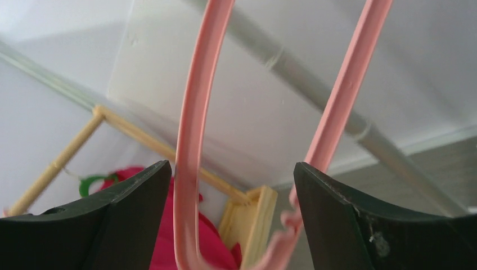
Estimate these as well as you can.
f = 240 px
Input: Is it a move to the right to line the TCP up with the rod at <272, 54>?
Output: yep
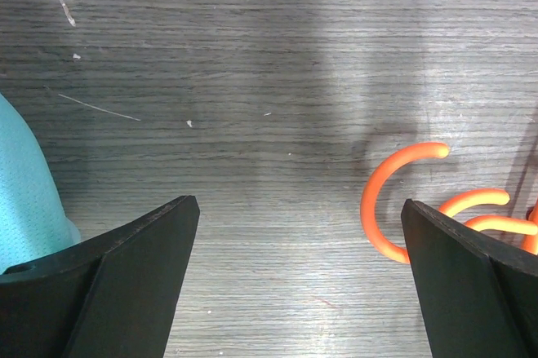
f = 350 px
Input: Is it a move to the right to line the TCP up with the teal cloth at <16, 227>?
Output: nope
